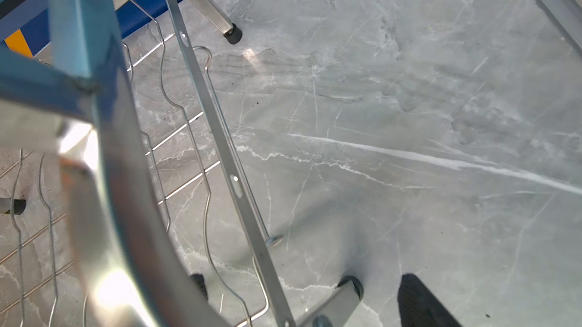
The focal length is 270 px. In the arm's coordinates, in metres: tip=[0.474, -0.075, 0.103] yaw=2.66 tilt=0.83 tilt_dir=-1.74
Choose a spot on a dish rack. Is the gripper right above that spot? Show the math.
Dish rack: pixel (12, 197)
Going straight down, the gripper lands at: (352, 263)
Gap right in the image ≈ -0.390 m
Gap up in the image ≈ 0.051 m
Image right, in the arm's axes = (cos(yaw), sin(yaw)) = (cos(2.66), sin(2.66)) = (-0.886, 0.463)
Image up, in the arm's axes = (-sin(yaw), cos(yaw)) = (-0.463, -0.886)
Move = gap right × image right + gap up × image up = -0.390 × (-0.886, 0.463) + 0.051 × (-0.463, -0.886) = (0.322, -0.226) m
New position = tip + move = (0.474, -0.075) + (0.322, -0.226) = (0.796, -0.301) m
Length of the move = √(0.322² + (-0.226)²) = 0.393 m
Lined up (within 0.02 m)? 0.393 ≥ 0.02, so no
